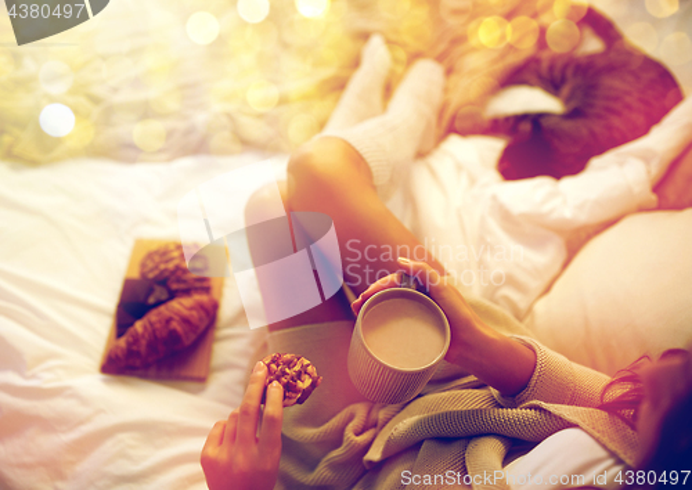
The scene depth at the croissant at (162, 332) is 51.9 cm.
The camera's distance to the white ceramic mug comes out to 35.2 cm.
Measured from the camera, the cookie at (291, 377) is 39.7 cm away.
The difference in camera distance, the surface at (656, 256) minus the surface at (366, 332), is 9.4 cm.
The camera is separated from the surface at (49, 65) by 69.5 cm.
